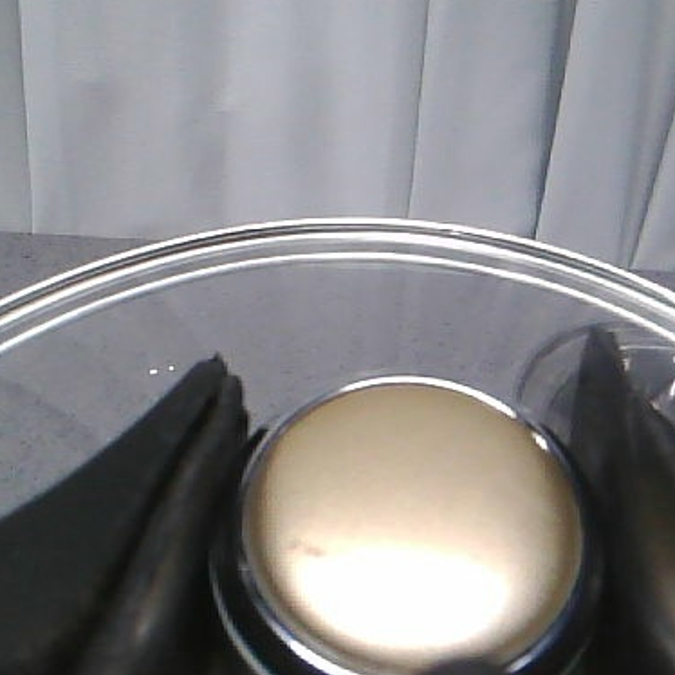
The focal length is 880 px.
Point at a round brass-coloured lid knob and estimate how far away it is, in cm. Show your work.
Location: (414, 536)
Edge pixels: (247, 556), (574, 498)
Size in the image = √((574 - 247)² + (556 - 498)²) = 332 px
True size ≈ 3.7 cm
Depth = focal length × true size / size in the image = 880 × 3.7 / 332 = 9.8 cm
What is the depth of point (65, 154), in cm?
73.5
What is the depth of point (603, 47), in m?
0.709
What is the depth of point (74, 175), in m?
0.746
